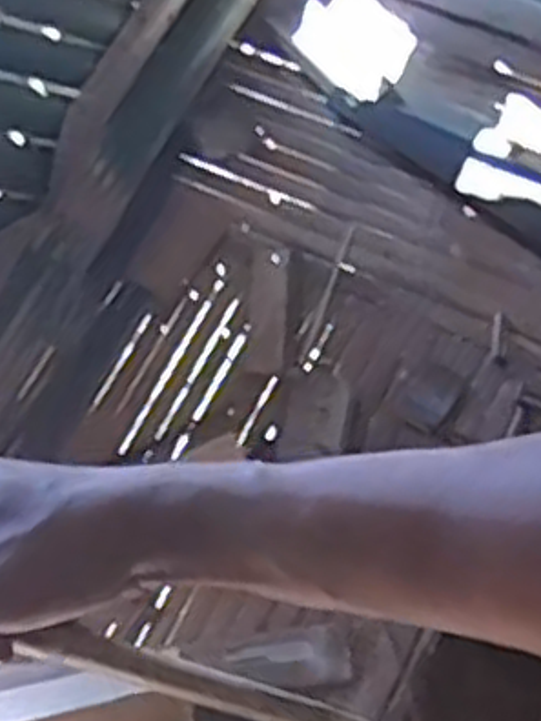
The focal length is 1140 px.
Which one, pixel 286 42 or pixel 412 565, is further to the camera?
pixel 286 42

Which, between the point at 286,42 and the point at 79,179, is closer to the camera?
the point at 79,179

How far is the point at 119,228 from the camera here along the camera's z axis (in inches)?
45.71

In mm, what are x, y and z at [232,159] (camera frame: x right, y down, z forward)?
(-38, -208, 1225)

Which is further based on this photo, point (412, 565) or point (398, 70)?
point (398, 70)

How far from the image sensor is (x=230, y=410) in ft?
3.501

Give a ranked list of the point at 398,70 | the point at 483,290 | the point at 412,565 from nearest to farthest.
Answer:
the point at 412,565 → the point at 483,290 → the point at 398,70

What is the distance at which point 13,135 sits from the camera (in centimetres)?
104.0

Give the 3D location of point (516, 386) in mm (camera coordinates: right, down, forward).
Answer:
(232, 25, 1064)

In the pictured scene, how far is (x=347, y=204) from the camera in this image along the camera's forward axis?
1.187m

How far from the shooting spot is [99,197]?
1.140 m

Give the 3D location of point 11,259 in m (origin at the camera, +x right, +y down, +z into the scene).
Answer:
(-0.229, -0.088, 1.054)

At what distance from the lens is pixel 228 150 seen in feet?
4.027

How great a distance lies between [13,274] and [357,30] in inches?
19.20

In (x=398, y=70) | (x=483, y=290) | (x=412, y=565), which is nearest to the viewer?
(x=412, y=565)

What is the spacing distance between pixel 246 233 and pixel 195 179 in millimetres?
93

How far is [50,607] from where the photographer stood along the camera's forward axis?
1.279 feet

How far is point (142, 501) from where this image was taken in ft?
1.282

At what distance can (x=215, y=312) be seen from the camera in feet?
3.683

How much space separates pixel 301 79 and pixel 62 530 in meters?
0.949

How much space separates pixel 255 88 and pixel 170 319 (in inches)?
11.60

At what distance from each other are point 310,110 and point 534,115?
237mm

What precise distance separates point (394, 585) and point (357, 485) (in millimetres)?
37
